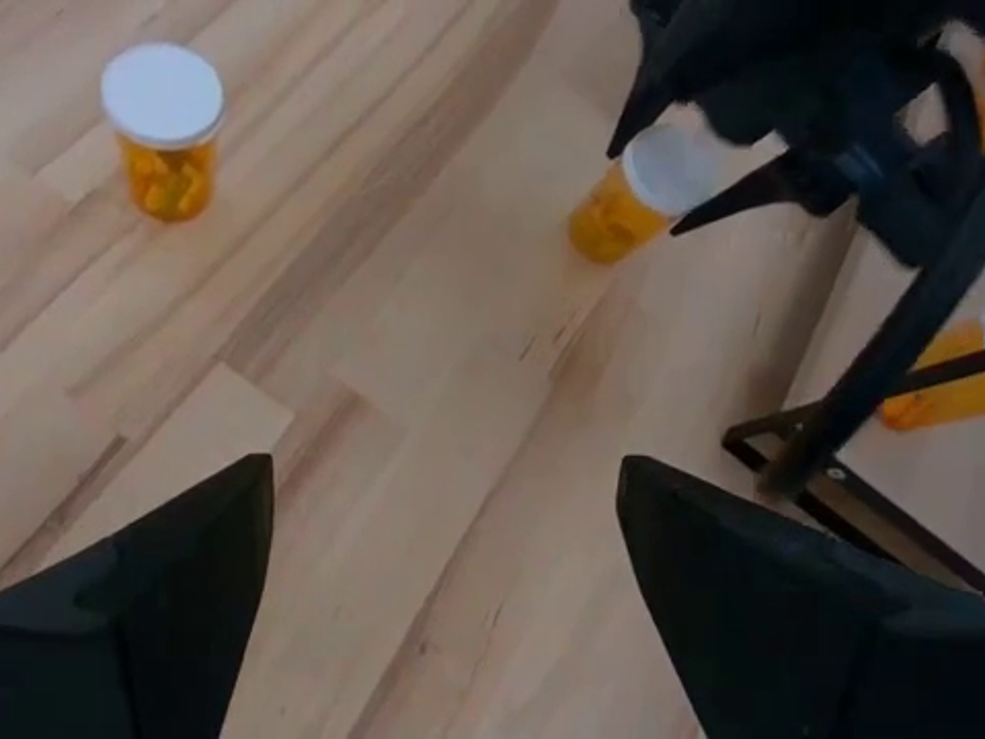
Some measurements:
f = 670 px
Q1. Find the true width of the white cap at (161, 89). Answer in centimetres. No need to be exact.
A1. 4

